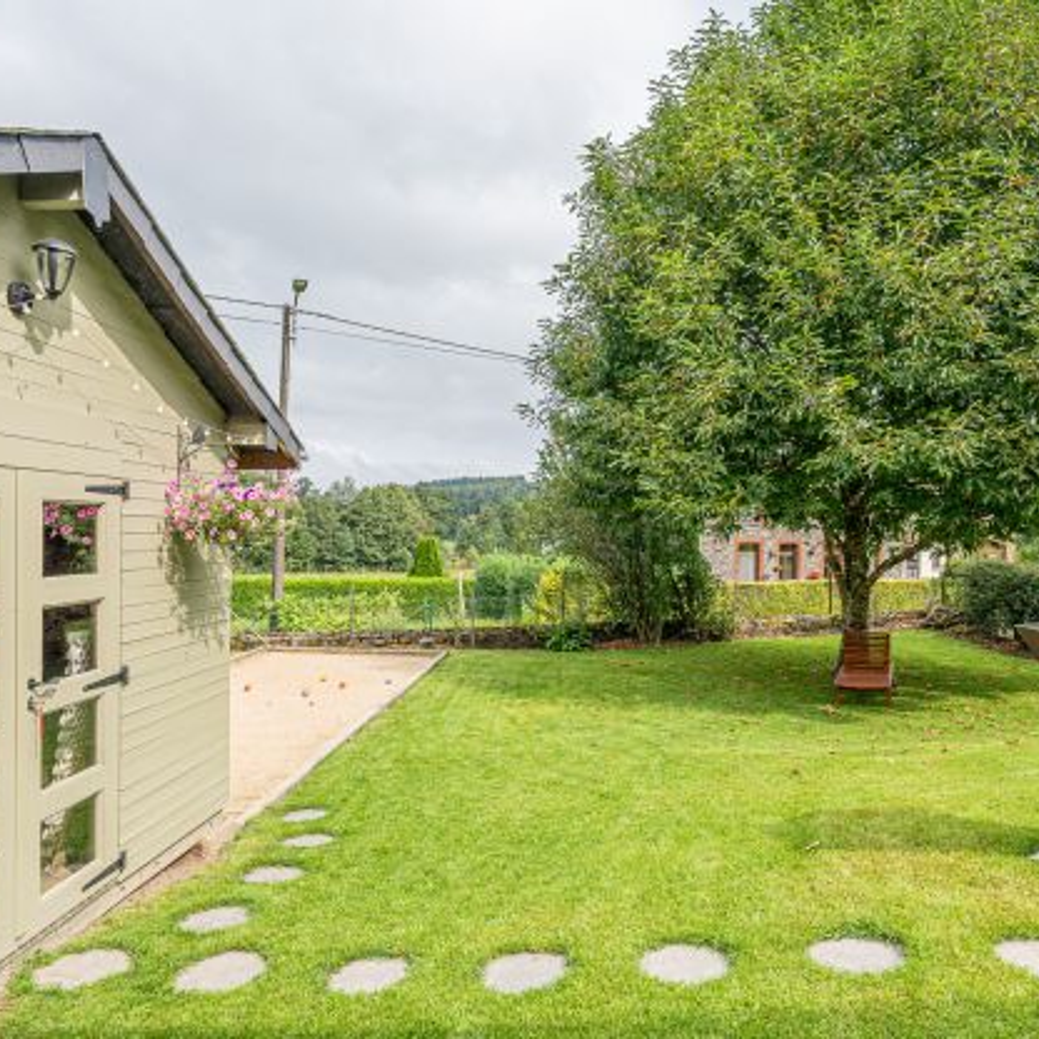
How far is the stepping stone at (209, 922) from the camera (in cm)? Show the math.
Edge pixels: (178, 927), (248, 911)
True size ≈ 38.2 cm
Size in pixels = √((248 - 178)² + (927 - 911)²) = 72 px
Focal length ≈ 830 px
Distance from the camera = focal length × true size / size in pixels = 830 × 38.2 / 72 = 440.4 cm
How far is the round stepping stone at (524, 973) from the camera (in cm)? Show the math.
Edge pixels: (482, 978), (567, 966)
True size ≈ 39.4 cm
Size in pixels = √((567 - 482)² + (978 - 966)²) = 86 px
Distance from the camera = focal length × true size / size in pixels = 830 × 39.4 / 86 = 380.3 cm
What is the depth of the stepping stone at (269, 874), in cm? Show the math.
Edge pixels: (244, 874), (302, 874)
True size ≈ 35.6 cm
Size in pixels = 302 - 244 = 58 px
Distance from the camera = focal length × true size / size in pixels = 830 × 35.6 / 58 = 509.4 cm
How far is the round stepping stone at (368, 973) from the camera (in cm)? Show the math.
Edge pixels: (328, 981), (407, 971)
True size ≈ 36.7 cm
Size in pixels = √((407 - 328)² + (981 - 971)²) = 80 px
Distance from the camera = focal length × true size / size in pixels = 830 × 36.7 / 80 = 380.8 cm
